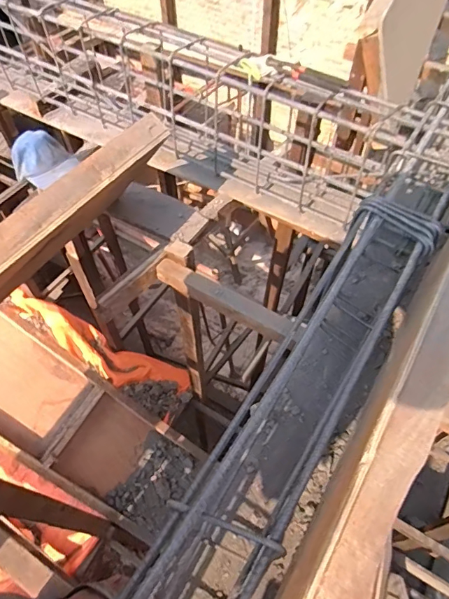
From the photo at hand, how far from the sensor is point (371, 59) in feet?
4.140

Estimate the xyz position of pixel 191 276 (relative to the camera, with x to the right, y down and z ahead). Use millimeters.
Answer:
(-92, -63, 1188)

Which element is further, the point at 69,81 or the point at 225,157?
the point at 69,81

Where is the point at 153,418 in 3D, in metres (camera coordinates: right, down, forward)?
(-0.303, 0.506, 1.831)

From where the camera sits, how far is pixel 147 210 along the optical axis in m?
1.348

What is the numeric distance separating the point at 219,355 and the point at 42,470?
3.500ft

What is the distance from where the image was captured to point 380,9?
1.232m

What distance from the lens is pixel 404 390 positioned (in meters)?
0.590

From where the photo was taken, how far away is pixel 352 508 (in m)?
0.505

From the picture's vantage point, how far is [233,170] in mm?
1394

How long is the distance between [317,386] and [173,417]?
1.189m

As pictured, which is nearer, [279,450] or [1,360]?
[279,450]

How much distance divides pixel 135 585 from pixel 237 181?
1.164 m

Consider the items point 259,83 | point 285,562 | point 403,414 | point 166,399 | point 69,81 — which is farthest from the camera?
point 166,399

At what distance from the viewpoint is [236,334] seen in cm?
235.4

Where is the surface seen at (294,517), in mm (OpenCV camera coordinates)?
(139, 429, 846)

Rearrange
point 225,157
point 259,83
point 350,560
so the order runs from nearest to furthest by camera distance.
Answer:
point 350,560 → point 259,83 → point 225,157

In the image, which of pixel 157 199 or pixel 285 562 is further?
pixel 157 199

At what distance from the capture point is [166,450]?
177.6 cm

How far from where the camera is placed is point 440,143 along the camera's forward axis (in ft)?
3.168

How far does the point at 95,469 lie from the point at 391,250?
131.3cm

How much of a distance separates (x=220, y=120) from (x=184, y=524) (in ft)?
3.715

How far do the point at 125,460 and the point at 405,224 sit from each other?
1.399 m
